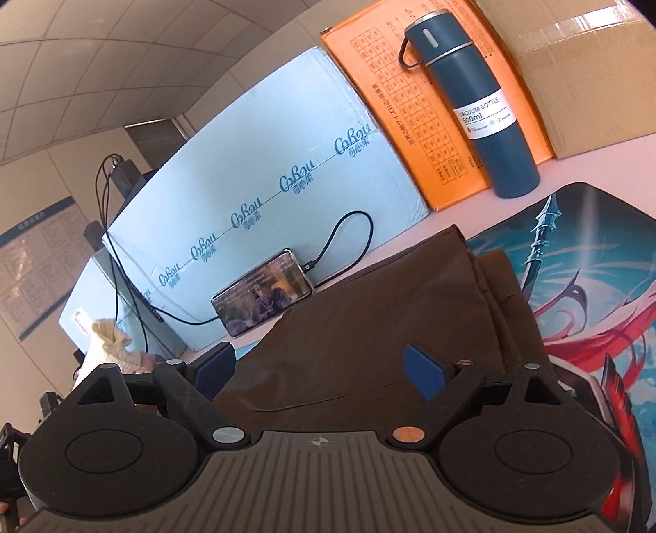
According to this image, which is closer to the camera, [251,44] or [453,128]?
[453,128]

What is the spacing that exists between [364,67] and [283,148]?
0.492 feet

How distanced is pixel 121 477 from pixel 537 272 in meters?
0.248

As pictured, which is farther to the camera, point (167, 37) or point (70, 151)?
point (70, 151)

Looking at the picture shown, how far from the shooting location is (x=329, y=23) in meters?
2.922

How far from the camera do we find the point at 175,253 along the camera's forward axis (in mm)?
440

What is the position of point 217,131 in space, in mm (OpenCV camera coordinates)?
(-133, -189, 363)

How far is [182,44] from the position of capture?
85.30 inches

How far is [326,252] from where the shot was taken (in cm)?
41.7

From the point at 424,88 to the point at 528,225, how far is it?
0.684 feet

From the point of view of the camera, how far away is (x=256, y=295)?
0.436 metres

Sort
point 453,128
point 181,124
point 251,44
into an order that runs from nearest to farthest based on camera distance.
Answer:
point 453,128
point 251,44
point 181,124

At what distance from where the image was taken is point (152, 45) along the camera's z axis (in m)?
1.842

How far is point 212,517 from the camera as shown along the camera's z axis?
0.113 feet

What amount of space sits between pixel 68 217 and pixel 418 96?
2.825 meters

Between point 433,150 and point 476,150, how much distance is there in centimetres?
6.5

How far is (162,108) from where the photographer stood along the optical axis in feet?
10.398

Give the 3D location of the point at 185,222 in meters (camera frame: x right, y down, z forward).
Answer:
(-0.194, -0.074, 0.419)

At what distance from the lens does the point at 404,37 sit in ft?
0.837

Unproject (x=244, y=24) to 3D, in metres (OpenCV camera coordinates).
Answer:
(-0.809, -2.752, 2.484)

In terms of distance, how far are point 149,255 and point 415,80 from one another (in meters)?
0.468

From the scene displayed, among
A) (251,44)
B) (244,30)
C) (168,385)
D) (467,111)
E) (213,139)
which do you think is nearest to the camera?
(168,385)

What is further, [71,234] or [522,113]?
[71,234]
